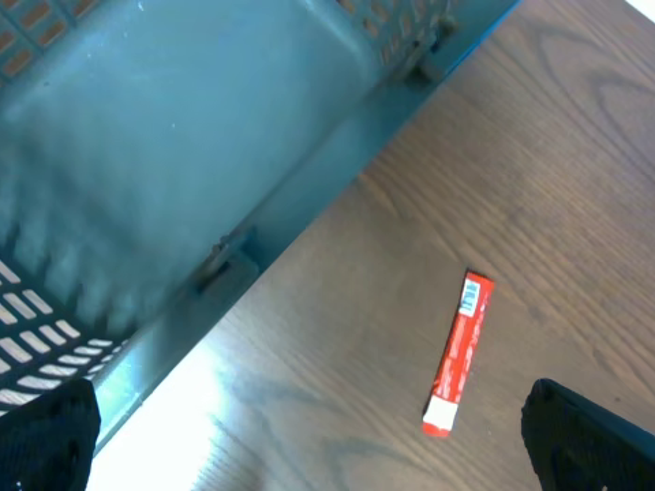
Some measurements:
> How far does point column 217, row 42 lie from the point of view of this shot (mm)? No need to be exact. Just the number.
421
> what depth is point column 120, row 437 at
Use mm. No need to be exact. Just the number.
389
> As seen in the photo, which lies farther from the camera: point column 351, row 123 or point column 113, row 32?
point column 113, row 32
> Checking: how far is point column 123, row 183 from my camera right now (mm)? No need to be exact. Just the number.
400
> How far is point column 560, row 449 from where the picture was taken (mm)? No need to be exact. Just the number.
84
> What's the camera depth reading for point column 350, row 291 (mm)? No need to be exact. Just the number.
426
